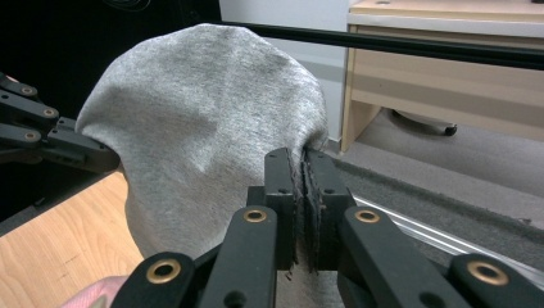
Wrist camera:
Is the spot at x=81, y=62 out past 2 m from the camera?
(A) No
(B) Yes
(A)
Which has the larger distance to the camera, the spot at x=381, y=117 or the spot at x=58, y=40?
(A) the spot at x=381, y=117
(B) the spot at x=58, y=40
(A)
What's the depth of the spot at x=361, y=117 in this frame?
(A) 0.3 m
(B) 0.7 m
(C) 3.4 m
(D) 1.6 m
(D)
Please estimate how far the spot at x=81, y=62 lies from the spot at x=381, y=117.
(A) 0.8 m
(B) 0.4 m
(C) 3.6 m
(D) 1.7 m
(D)
